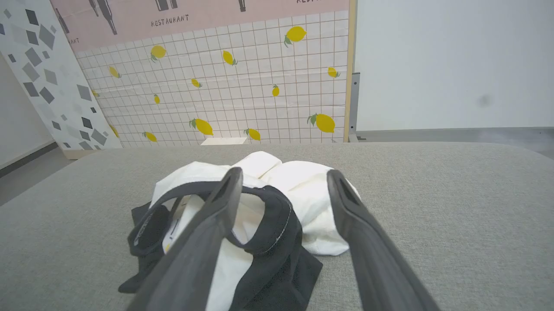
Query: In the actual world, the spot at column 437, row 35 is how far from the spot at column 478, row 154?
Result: Straight-line distance, the spot at column 437, row 35 to the spot at column 478, row 154: 718 mm.
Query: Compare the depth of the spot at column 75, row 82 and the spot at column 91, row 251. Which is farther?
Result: Comparing how far the spot at column 75, row 82 and the spot at column 91, row 251 are from the camera, the farther is the spot at column 75, row 82.
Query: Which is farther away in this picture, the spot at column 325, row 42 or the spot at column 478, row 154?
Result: In terms of distance to the camera, between the spot at column 325, row 42 and the spot at column 478, row 154 the larger belongs to the spot at column 325, row 42.
